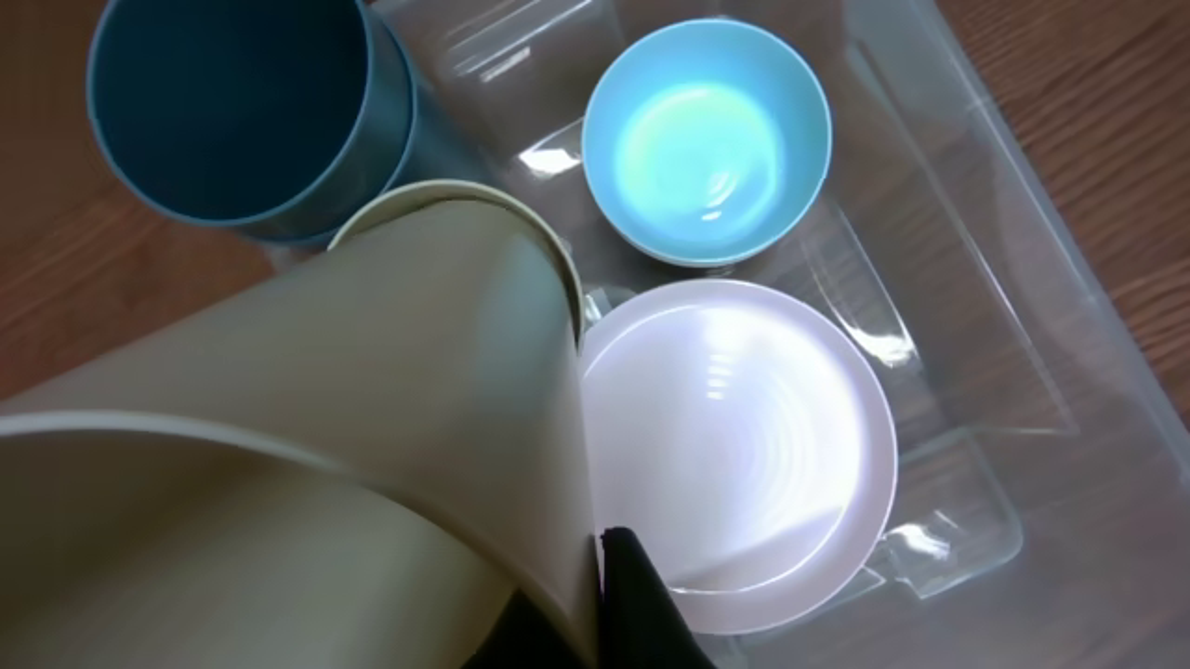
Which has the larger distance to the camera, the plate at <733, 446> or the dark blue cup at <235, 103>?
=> the plate
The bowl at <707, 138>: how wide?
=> about 12.1 cm
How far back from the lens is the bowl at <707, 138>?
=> about 32.5 cm
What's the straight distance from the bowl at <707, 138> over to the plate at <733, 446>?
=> about 16.8 cm
